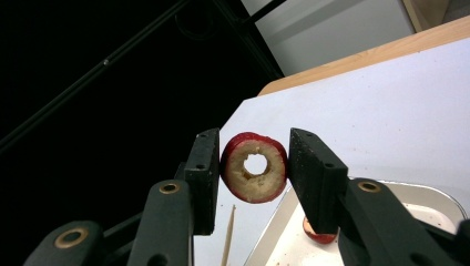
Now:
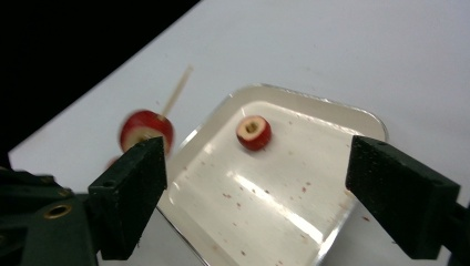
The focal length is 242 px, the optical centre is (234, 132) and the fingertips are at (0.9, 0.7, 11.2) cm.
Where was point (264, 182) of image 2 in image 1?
out of view
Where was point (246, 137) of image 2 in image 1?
[313, 233]
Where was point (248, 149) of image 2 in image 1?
[319, 242]
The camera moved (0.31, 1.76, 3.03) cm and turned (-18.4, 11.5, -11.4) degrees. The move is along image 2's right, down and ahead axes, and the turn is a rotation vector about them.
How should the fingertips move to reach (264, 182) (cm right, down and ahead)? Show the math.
Match in image 1: out of view, so can't triangulate
Estimated depth ≈ 18.7 cm
Right of the camera = (x - centre x) · depth / focal length = (264 - 234) · 18.7 / 242 = 2.3 cm
Down from the camera = (y - centre y) · depth / focal length = (182 - 132) · 18.7 / 242 = 3.9 cm
Offset = (right, down, depth) - fingertips = (2.3, 3.9, 18.7) - (0.9, 0.7, 11.2) = (1.4, 3.2, 7.5) cm
Between the fingers? no
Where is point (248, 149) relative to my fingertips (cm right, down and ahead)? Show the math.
Match in image 1: (319, 242)
Lens distortion: small, but there's too little parallax to triangulate reliably
Estimated depth ≈ 20.8 cm
Right of the camera = (x - centre x) · depth / focal length = (248 - 234) · 20.8 / 242 = 1.2 cm
Down from the camera = (y - centre y) · depth / focal length = (149 - 132) · 20.8 / 242 = 1.5 cm
Offset = (right, down, depth) - fingertips = (1.2, 1.5, 20.8) - (0.9, 0.7, 11.2) = (0.3, 0.8, 9.6) cm
Between the fingers? no
